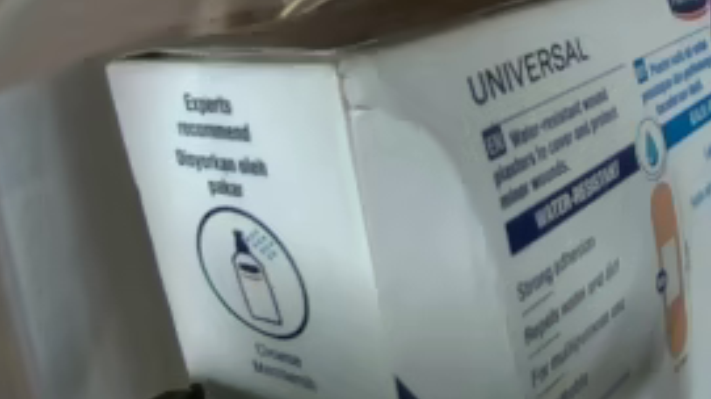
**Question:** Of the spot at pixel (x=9, y=148) and the spot at pixel (x=242, y=240), which sits deeper in the scene?
**Answer:** The spot at pixel (x=9, y=148)

**Question:** Is it the case that the spot at pixel (x=247, y=384) lies farther from the camera than the spot at pixel (x=132, y=245)? Write 1 for yes and 0 for no.
**Answer:** 0

**Question:** What's the camera's distance to the spot at pixel (x=6, y=213)?
**Answer:** 0.180 m

**Question:** If I'm looking through this camera, how far away is the spot at pixel (x=22, y=316)?
**Answer:** 0.187 m

**Question:** Camera distance of the spot at pixel (x=72, y=384)?
**Answer:** 0.191 m

**Question:** Please give distance of the spot at pixel (x=242, y=240) from the spot at pixel (x=247, y=384).
**Answer:** 0.017 m

